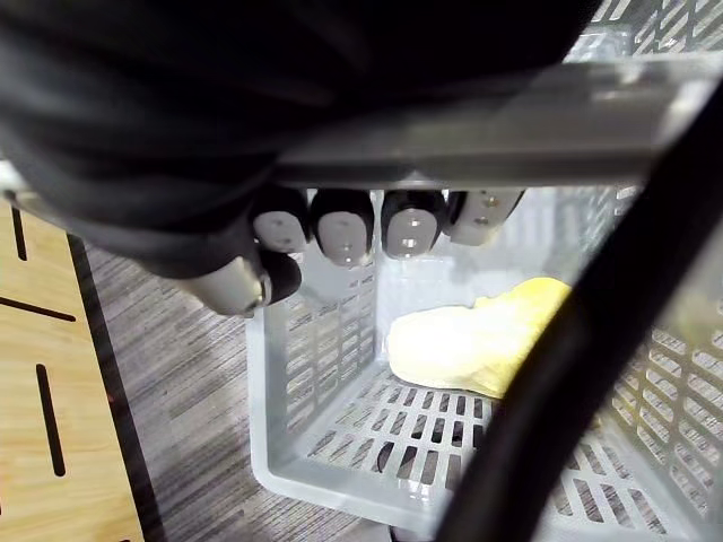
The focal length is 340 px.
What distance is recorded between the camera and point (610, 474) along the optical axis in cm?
23.4

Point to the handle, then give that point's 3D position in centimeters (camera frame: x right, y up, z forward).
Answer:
[541, 113], at (3.0, 2.7, 5.5)

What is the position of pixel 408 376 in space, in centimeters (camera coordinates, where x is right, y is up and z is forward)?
(5.5, -9.0, 33.3)

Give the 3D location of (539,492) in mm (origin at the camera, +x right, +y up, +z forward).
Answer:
(36, -40, 65)

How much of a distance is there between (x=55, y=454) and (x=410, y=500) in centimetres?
63.9

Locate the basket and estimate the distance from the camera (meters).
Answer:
(329, 394), 0.274 meters

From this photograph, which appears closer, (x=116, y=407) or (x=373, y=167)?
(x=373, y=167)

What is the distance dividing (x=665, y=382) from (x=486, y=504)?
9.95 inches

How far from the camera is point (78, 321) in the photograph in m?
0.74

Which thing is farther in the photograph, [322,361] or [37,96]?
[322,361]

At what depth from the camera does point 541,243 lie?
1.065 ft

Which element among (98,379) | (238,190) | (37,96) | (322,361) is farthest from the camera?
(98,379)

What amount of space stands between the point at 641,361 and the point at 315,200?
29.6 centimetres

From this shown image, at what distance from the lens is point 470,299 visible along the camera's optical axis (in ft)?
1.12

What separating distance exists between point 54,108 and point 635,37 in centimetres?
37.1

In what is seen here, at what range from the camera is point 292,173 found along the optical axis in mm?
73

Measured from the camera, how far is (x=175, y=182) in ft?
0.19

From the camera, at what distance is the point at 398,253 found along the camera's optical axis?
0.10m

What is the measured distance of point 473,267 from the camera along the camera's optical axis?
340mm
